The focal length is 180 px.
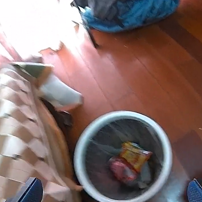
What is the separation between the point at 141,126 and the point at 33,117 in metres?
0.309

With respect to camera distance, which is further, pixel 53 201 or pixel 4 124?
pixel 4 124

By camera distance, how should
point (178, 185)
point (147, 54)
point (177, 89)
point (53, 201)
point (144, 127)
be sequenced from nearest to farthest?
point (53, 201), point (144, 127), point (178, 185), point (177, 89), point (147, 54)

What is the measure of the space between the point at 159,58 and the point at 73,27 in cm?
72.4

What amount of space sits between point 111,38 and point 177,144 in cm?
72.7

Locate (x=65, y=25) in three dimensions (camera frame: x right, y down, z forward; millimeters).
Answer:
(-260, -556, 1188)

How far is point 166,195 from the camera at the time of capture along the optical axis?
56.1 cm

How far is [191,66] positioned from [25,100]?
74.0cm

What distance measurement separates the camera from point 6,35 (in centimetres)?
91.9

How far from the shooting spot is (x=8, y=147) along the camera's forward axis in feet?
1.154

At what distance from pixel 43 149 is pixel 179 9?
3.793 ft

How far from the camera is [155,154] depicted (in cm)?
49.3

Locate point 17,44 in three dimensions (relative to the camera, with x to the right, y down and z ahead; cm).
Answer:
(-54.2, -38.4, 101.0)

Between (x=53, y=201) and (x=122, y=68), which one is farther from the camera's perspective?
(x=122, y=68)

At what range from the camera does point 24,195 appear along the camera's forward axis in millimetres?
83

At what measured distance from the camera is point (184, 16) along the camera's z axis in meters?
0.952

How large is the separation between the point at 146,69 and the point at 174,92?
0.619ft

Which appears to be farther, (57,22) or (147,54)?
(57,22)

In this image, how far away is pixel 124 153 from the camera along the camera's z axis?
0.603m

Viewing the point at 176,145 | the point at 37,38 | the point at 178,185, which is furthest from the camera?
the point at 37,38

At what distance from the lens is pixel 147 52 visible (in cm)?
89.7

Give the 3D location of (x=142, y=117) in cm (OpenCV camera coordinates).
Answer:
(10.7, 4.3, 45.1)

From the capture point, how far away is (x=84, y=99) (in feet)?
2.925
